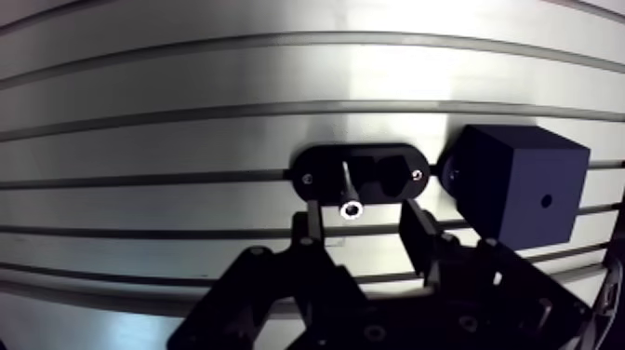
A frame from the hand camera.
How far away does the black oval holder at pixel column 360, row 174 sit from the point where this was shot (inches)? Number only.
10.2

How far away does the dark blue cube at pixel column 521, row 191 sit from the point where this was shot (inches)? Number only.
7.8

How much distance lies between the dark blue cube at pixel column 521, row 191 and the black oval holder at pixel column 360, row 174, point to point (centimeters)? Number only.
11.6

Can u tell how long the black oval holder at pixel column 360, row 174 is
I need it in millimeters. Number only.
104

